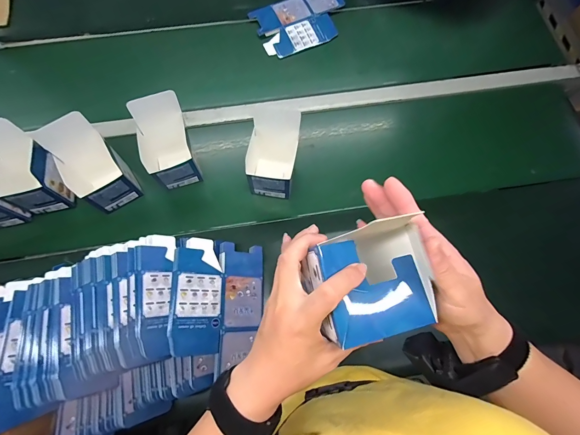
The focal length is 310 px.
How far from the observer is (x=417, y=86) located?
2.323ft

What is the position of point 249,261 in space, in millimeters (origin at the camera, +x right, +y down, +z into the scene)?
(-73, 80, 553)

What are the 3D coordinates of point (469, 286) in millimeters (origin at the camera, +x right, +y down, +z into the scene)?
(140, 54, 245)

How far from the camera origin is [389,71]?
0.820m

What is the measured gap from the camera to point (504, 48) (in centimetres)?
89.5

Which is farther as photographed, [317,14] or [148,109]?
[317,14]

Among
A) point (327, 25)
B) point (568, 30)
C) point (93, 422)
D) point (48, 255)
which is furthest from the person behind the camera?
point (568, 30)

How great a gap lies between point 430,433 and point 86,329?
0.435m

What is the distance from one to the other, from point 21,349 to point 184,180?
36.1 cm

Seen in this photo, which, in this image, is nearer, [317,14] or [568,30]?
[317,14]

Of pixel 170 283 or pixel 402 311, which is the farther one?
pixel 170 283

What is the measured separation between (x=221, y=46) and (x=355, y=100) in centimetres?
35.7

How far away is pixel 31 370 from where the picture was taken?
0.404m

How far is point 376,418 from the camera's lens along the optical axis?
0.809 feet

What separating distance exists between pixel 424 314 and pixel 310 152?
494 millimetres

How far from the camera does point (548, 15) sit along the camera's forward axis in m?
1.639

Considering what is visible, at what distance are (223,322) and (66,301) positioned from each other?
0.226m

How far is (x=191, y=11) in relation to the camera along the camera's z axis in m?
0.860

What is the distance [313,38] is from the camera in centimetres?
74.6

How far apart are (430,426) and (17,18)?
1.103 m

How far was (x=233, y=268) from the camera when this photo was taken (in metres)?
0.534

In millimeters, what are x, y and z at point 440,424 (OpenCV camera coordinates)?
(104, 144, 216)

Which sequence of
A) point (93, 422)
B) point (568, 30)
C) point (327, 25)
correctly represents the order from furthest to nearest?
point (568, 30) > point (327, 25) > point (93, 422)
